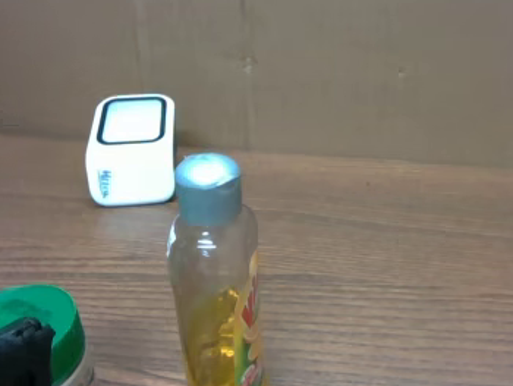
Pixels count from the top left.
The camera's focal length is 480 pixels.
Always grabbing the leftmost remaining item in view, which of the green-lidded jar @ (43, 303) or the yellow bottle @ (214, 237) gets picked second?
the yellow bottle
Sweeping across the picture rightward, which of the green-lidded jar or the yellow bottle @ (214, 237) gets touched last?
the yellow bottle
